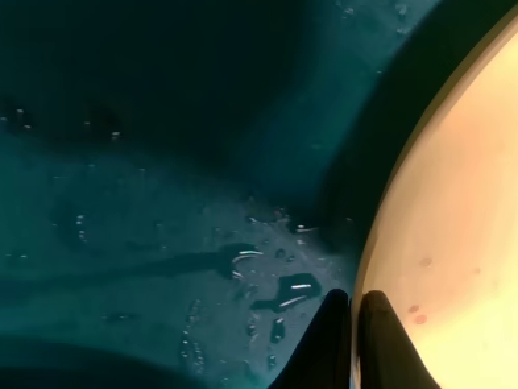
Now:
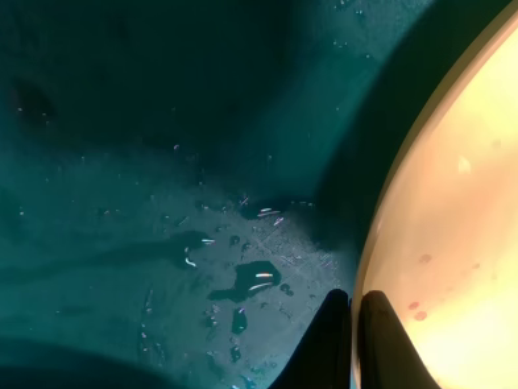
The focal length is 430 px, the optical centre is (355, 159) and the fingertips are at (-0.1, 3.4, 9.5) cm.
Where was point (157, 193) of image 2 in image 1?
[210, 206]
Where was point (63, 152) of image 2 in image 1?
[125, 165]
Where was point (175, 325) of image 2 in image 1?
[217, 333]
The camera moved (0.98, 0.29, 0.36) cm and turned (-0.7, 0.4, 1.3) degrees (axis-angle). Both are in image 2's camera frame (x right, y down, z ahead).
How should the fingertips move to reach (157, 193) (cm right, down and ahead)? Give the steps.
Match in image 1: (210, 206)
Lens distortion: small
Without the rotation = (210, 206) rotated by (0.7, -0.4, -1.3) degrees = (208, 204)
Parallax in x = 208 - 157 = 51 px
Pixels from centre = 208 - 355 = -147 px
Depth = (focal length · move right - pixels from centre · move ahead) / parallax = (430 · 0.98 - (-147) · 0.36) / 51 = (421.4 - (-52.92)) / 51 = 474.32 / 51 = 9.3 cm
Right of the camera = (x - centre x) · depth / focal length = (157 - 355) · 9.3 / 430 = -4.3 cm
Down from the camera = (y - centre y) · depth / focal length = (193 - 159) · 9.3 / 430 = 0.7 cm
From the fingertips = (right, down, depth) - fingertips = (-4.3, 0.7, 9.3) - (-0.1, 3.4, 9.5) = (-4.2, -2.7, -0.2) cm
Between the fingers? no
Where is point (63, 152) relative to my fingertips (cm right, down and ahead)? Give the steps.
Match in image 1: (125, 165)
Lens distortion: small
Without the rotation = (125, 165) rotated by (0.7, -0.4, -1.3) degrees = (121, 165)
Parallax in x = 121 - 63 = 58 px
Pixels from centre = 121 - 355 = -234 px
Depth = (focal length · move right - pixels from centre · move ahead) / parallax = (430 · 0.98 - (-234) · 0.36) / 58 = (421.4 - (-84.24)) / 58 = 505.64 / 58 = 8.7 cm
Right of the camera = (x - centre x) · depth / focal length = (63 - 355) · 8.7 / 430 = -5.9 cm
Down from the camera = (y - centre y) · depth / focal length = (152 - 159) · 8.7 / 430 = -0.1 cm
From the fingertips = (right, down, depth) - fingertips = (-5.9, -0.1, 8.7) - (-0.1, 3.4, 9.5) = (-5.8, -3.5, -0.8) cm
Between the fingers? no
